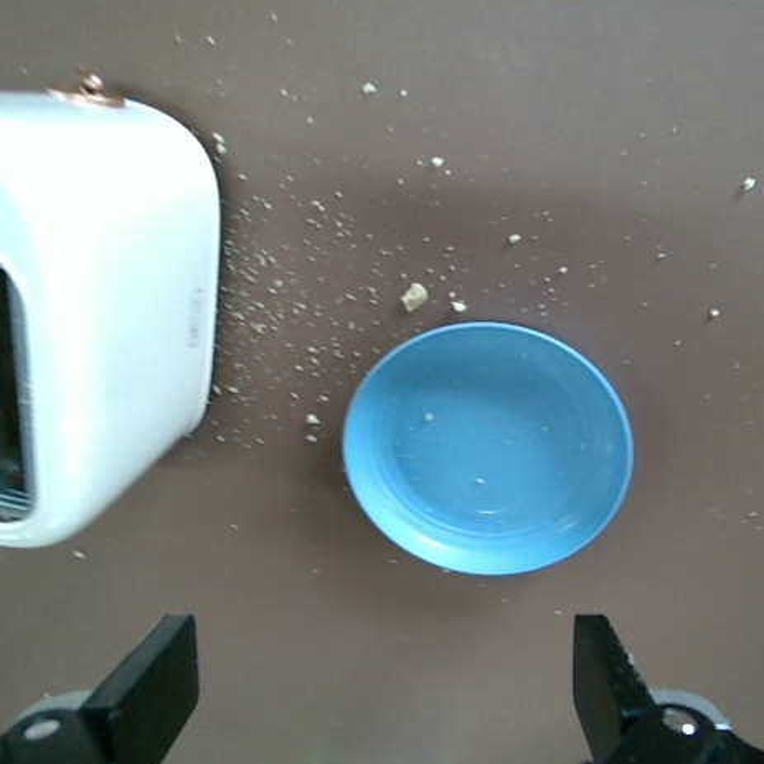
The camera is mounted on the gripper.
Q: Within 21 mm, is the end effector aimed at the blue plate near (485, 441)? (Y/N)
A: N
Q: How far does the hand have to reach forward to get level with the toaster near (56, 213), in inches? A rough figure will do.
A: 5 in
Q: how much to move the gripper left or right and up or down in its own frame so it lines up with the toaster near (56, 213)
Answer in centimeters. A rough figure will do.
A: left: 15 cm / up: 13 cm
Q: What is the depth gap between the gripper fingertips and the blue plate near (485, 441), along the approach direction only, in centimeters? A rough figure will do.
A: 29 cm
